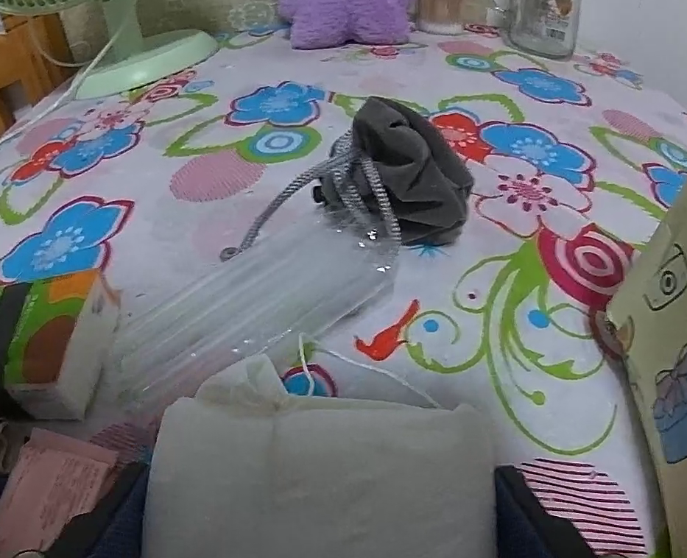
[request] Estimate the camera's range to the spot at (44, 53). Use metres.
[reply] Roughly 0.455 metres.
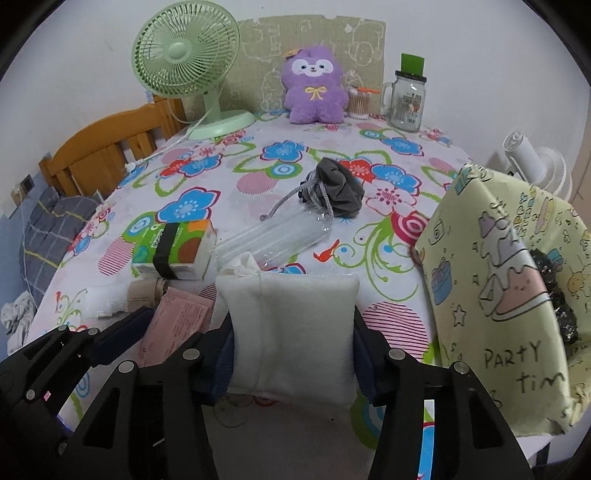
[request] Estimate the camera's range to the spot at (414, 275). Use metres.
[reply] Roughly 0.175 metres.
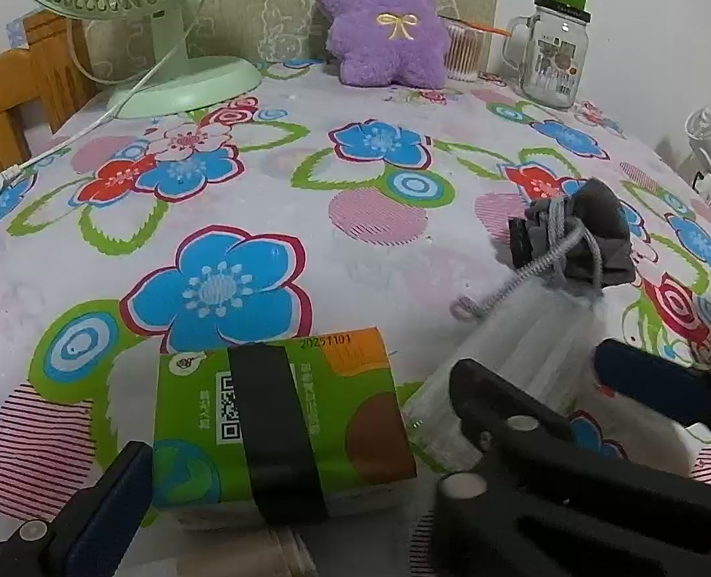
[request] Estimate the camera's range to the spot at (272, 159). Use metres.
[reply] Roughly 0.265 metres.
